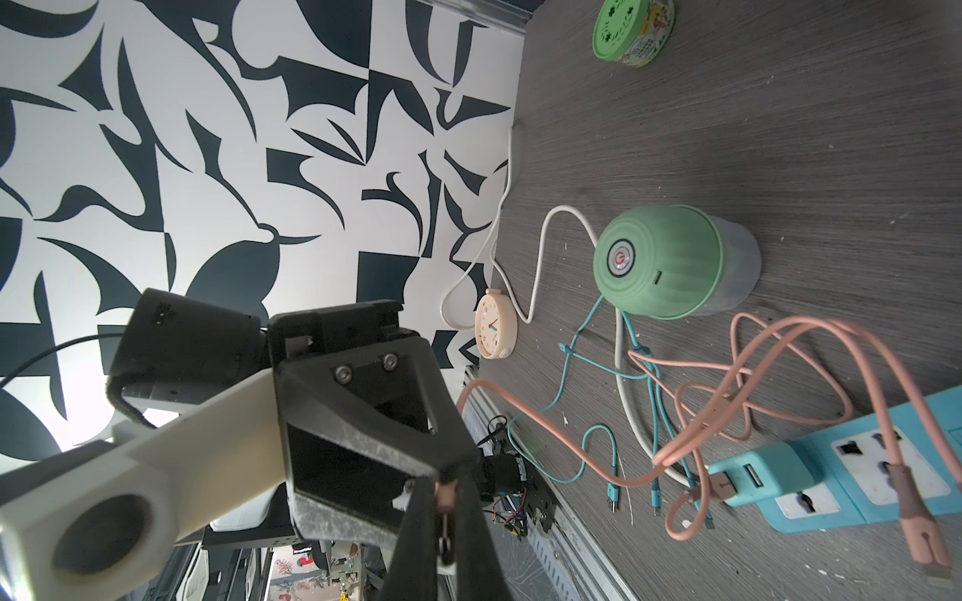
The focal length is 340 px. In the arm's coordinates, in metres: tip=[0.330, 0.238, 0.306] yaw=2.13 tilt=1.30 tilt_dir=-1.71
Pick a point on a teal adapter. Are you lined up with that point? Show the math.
Teal adapter: at (766, 472)
Spot straight below the gripper: (951, 441)
Gap right in the picture ≈ -0.047 m
Gap up in the picture ≈ -0.021 m
Picture right, in the arm's axes = (cos(yaw), sin(yaw)) = (cos(2.13), sin(2.13)) = (-0.531, 0.848)
Picture up, in the arm's axes = (-sin(yaw), cos(yaw)) = (-0.848, -0.531)
Move = gap right · picture right + gap up · picture up = -0.047 · (-0.531, 0.848) + (-0.021) · (-0.848, -0.531) = (0.043, -0.029) m
Goal = tip + move = (0.330, 0.238) + (0.043, -0.029) = (0.373, 0.209) m
Length of the move = √(0.043² + (-0.029)²) = 0.052 m
Lined up (within 0.02 m)? 0.052 ≥ 0.02, so no
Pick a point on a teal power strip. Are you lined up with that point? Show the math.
Teal power strip: at (843, 456)
Spot straight below the gripper: (951, 441)
Gap right in the picture ≈ -0.031 m
Gap up in the picture ≈ -0.011 m
Picture right, in the arm's axes = (cos(yaw), sin(yaw)) = (cos(2.13), sin(2.13)) = (-0.531, 0.848)
Picture up, in the arm's axes = (-sin(yaw), cos(yaw)) = (-0.848, -0.531)
Move = gap right · picture right + gap up · picture up = -0.031 · (-0.531, 0.848) + (-0.011) · (-0.848, -0.531) = (0.026, -0.020) m
Goal = tip + move = (0.330, 0.238) + (0.026, -0.020) = (0.356, 0.218) m
Length of the move = √(0.026² + (-0.020)²) = 0.033 m
Lined up (within 0.02 m)? 0.033 ≥ 0.02, so no
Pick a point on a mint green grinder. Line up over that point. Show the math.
Mint green grinder: at (676, 259)
Spot straight below the gripper: (951, 441)
Gap right in the picture ≈ -0.068 m
Gap up in the picture ≈ 0.108 m
Picture right, in the arm's axes = (cos(yaw), sin(yaw)) = (cos(2.13), sin(2.13)) = (-0.531, 0.848)
Picture up, in the arm's axes = (-sin(yaw), cos(yaw)) = (-0.848, -0.531)
Move = gap right · picture right + gap up · picture up = -0.068 · (-0.531, 0.848) + 0.108 · (-0.848, -0.531) = (-0.055, -0.115) m
Goal = tip + move = (0.330, 0.238) + (-0.055, -0.115) = (0.275, 0.123) m
Length of the move = √((-0.055)² + (-0.115)²) = 0.127 m
Lined up already (within 0.02 m)? 0.127 ≥ 0.02, so no
